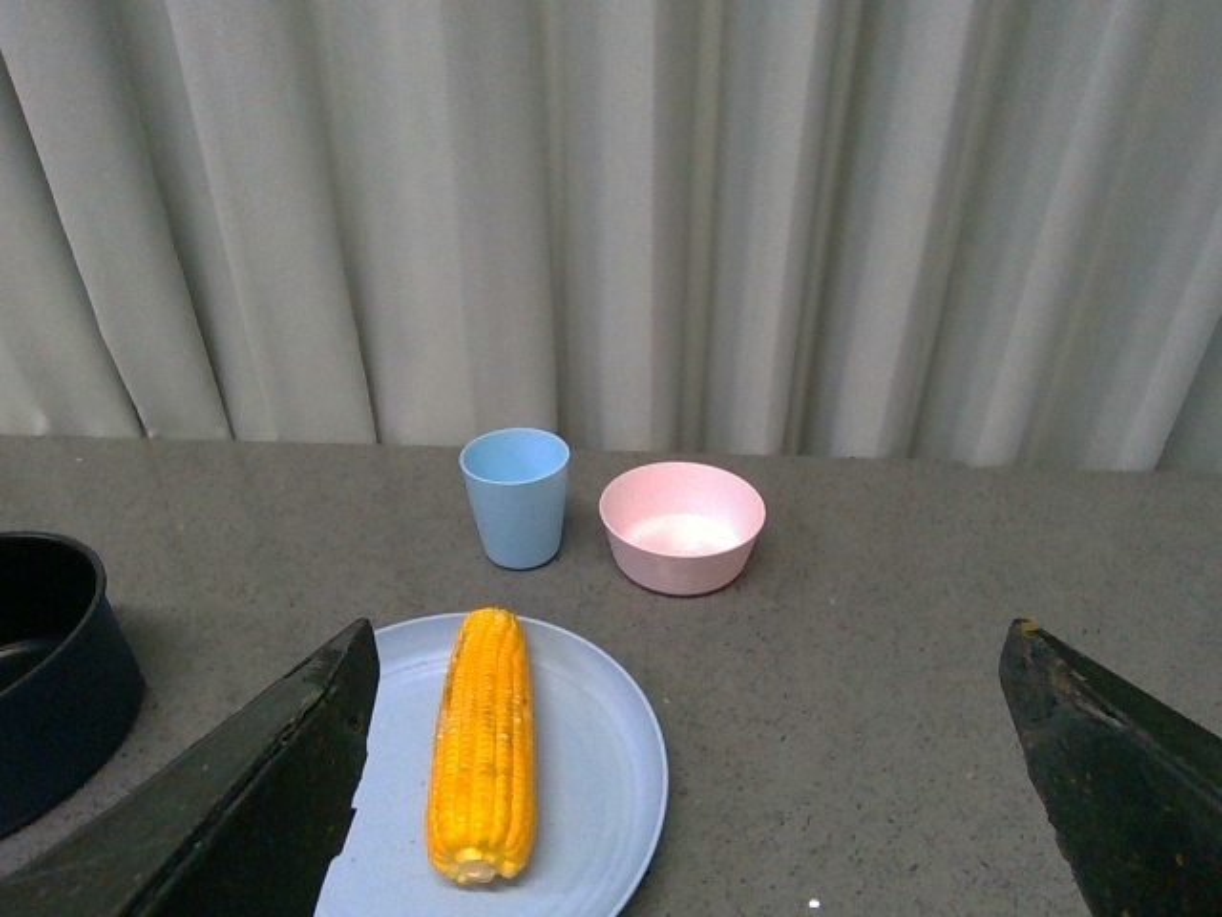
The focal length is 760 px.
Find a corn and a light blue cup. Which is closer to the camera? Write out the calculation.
Corn: at (482, 791), depth ≈ 34.1 cm
Light blue cup: at (503, 486), depth ≈ 51.3 cm
Compare the depths: 34.1 < 51.3
Closer to the camera: corn
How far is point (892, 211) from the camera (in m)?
0.615
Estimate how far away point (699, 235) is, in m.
0.650
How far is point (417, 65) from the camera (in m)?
0.558
